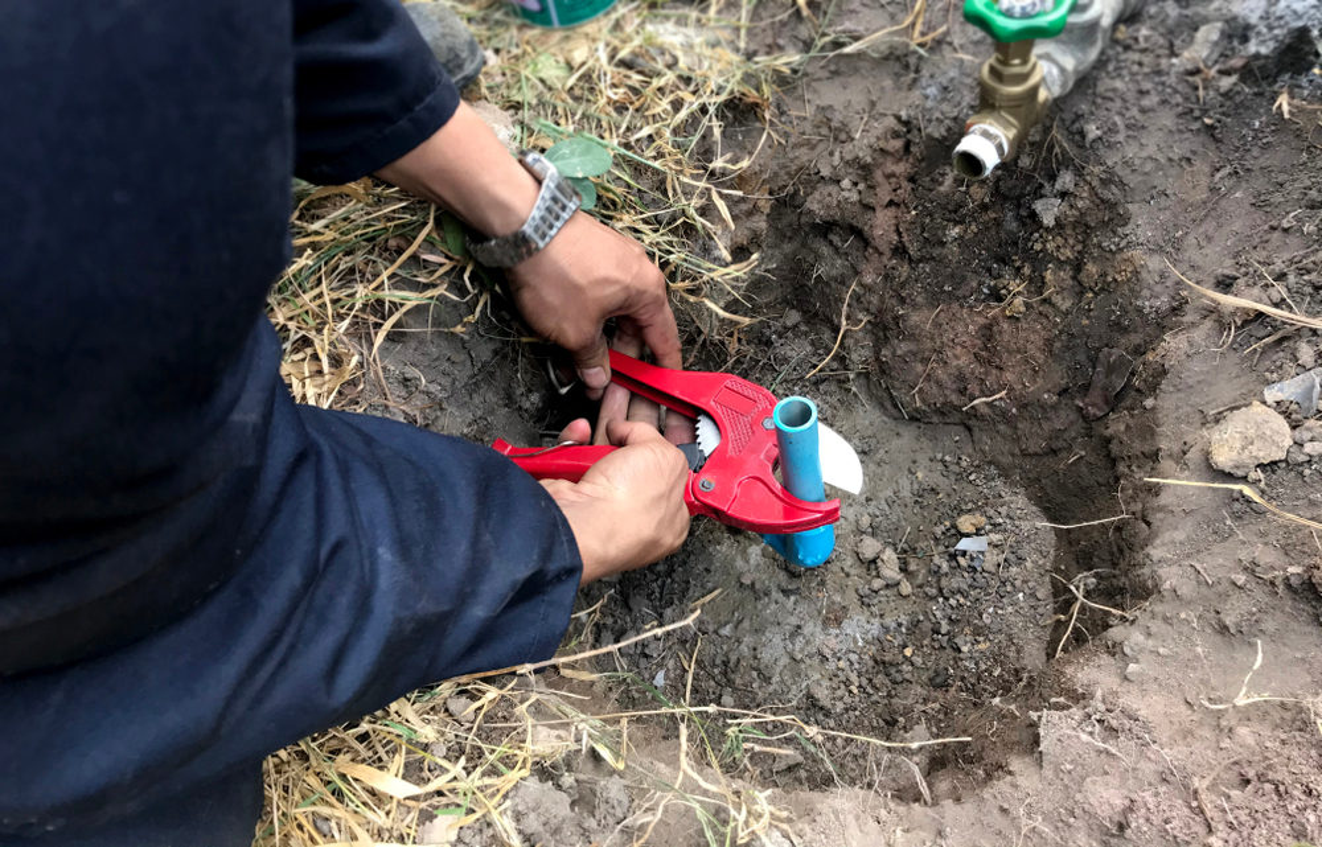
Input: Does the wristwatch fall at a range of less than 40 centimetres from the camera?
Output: Nope.
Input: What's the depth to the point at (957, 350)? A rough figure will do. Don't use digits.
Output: Seventy-one centimetres.
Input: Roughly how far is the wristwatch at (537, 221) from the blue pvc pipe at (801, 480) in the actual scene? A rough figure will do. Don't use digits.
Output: Twenty-one centimetres.
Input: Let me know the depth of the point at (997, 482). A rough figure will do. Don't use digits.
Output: Sixty-nine centimetres.
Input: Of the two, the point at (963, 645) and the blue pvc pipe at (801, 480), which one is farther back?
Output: The point at (963, 645).
